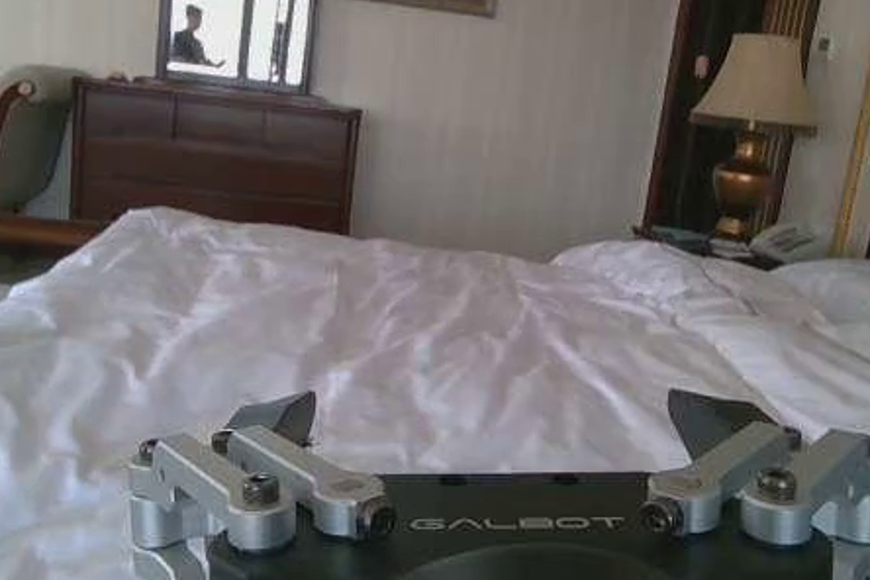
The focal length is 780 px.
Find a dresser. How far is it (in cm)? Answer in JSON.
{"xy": [238, 155], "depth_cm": 312.7}
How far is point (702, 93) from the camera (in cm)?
367.4
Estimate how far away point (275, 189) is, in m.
3.174
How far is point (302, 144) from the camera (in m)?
3.160
